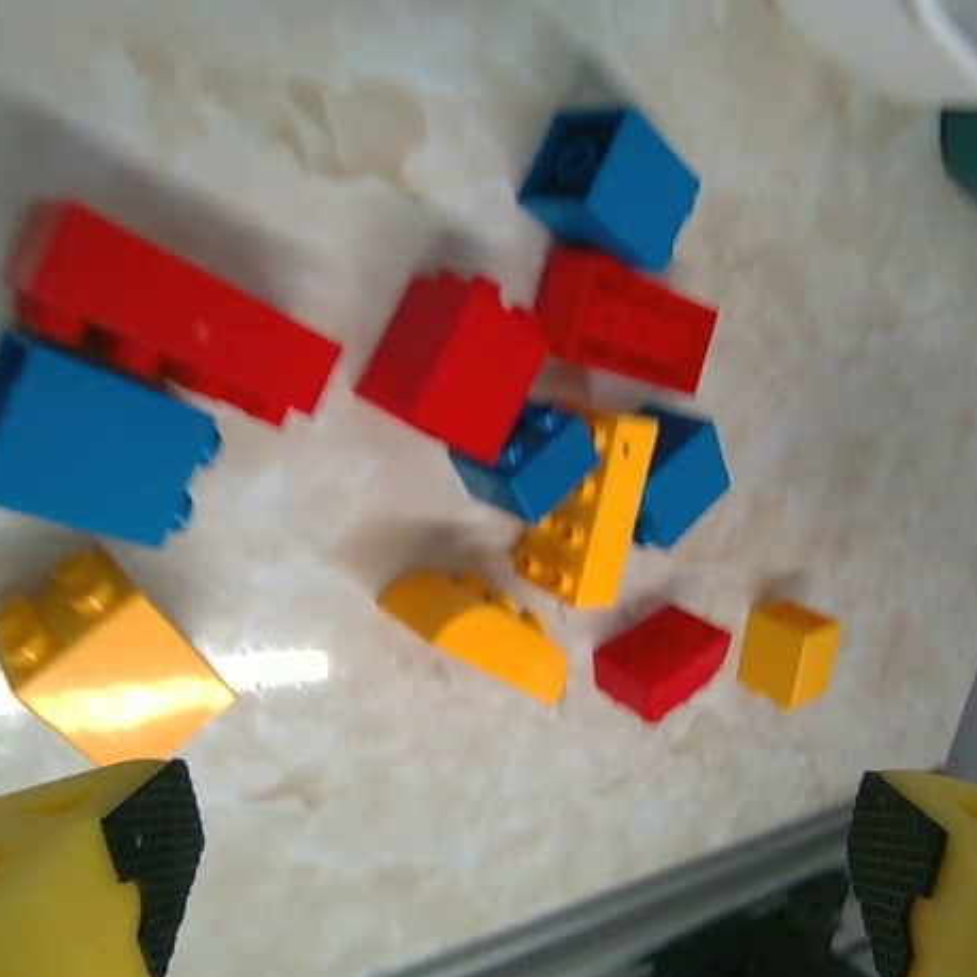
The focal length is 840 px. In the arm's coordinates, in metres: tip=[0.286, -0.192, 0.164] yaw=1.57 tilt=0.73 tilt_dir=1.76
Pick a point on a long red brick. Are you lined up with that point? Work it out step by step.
Long red brick: at (171, 313)
Spot straight below the gripper: (158, 524)
Error right in the image ≈ 0.008 m
Error up in the image ≈ 0.044 m
Image right, in the arm's axes = (cos(yaw), sin(yaw)) = (cos(1.57), sin(1.57)) = (0.001, 1.000)
Image up, in the arm's axes = (-sin(yaw), cos(yaw)) = (-1.000, 0.001)
Move = error right · image right + error up · image up = 0.008 · (0.001, 1.000) + 0.044 · (-1.000, 0.001) = (-0.044, 0.008) m
Goal = tip + move = (0.286, -0.192) + (-0.044, 0.008) = (0.242, -0.184) m
Length of the move = √((-0.044)² + 0.008²) = 0.045 m
Lined up (within 0.02 m)? 0.045 ≥ 0.02, so no
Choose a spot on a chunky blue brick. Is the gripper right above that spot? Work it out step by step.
Chunky blue brick: at (75, 435)
Spot straight below the gripper: (158, 524)
Error right in the image ≈ -0.013 m
Error up in the image ≈ 0.022 m
Image right, in the arm's axes = (cos(yaw), sin(yaw)) = (cos(1.57), sin(1.57)) = (0.001, 1.000)
Image up, in the arm's axes = (-sin(yaw), cos(yaw)) = (-1.000, 0.001)
Move = error right · image right + error up · image up = -0.013 · (0.001, 1.000) + 0.022 · (-1.000, 0.001) = (-0.022, -0.013) m
Goal = tip + move = (0.286, -0.192) + (-0.022, -0.013) = (0.264, -0.205) m
Length of the move = √((-0.022)² + (-0.013)²) = 0.026 m
Lined up (within 0.02 m)? 0.026 ≥ 0.02, so no
